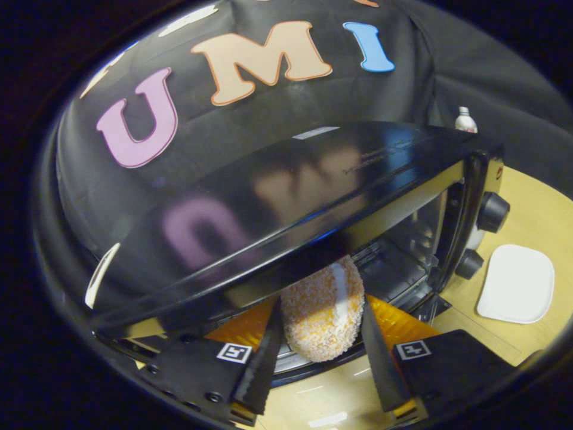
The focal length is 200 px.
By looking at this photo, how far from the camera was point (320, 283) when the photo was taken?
111 millimetres

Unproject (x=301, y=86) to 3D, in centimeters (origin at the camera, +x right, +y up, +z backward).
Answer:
(1.8, 41.4, -43.4)

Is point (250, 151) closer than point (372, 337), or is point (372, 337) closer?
point (372, 337)

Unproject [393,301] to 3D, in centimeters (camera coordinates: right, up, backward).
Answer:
(10.2, -10.0, -15.4)

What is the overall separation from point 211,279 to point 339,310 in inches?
3.20

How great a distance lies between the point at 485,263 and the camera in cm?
15.1

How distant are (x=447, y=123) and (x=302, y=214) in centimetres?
105.8

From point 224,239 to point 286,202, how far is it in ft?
0.09

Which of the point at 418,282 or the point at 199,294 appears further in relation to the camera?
the point at 418,282

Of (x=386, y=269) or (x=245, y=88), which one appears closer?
(x=386, y=269)

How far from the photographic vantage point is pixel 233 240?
0.218 feet

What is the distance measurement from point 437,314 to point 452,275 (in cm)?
6.9

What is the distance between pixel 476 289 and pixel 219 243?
0.28 metres

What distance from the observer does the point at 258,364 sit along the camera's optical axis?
5.7 cm

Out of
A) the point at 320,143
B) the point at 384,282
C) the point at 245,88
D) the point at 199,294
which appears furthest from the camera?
the point at 245,88

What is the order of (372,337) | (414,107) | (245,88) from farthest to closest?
(414,107) > (245,88) > (372,337)

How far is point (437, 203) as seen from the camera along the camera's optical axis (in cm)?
10.5

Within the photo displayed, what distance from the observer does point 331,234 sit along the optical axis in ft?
0.18

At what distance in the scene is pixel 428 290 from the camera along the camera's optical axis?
14.7 centimetres

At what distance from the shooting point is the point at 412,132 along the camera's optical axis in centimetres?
11.5

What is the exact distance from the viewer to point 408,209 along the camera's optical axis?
0.06 m

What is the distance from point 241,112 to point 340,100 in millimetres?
293

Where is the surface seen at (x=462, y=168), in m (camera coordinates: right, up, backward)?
(0.087, 0.029, -0.067)
